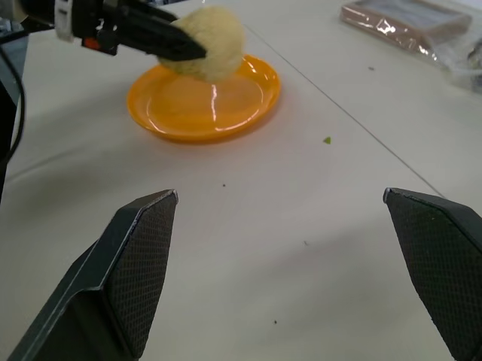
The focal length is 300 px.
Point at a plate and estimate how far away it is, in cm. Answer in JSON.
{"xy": [181, 108], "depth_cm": 38.4}
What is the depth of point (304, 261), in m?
0.229
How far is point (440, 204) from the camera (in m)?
0.075
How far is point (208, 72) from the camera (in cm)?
31.7
